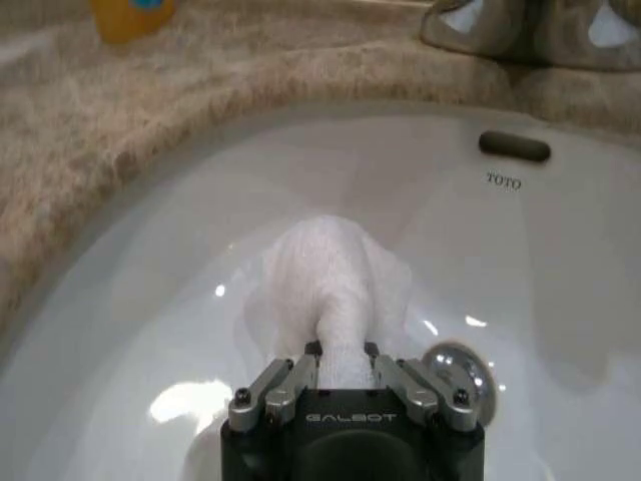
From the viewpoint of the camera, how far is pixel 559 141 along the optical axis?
206 millimetres

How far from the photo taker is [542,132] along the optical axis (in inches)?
8.25

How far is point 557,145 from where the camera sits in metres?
0.207

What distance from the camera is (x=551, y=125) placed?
21.0 cm

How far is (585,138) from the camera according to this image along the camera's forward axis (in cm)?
19.9

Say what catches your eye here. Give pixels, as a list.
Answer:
- towel (336, 276)
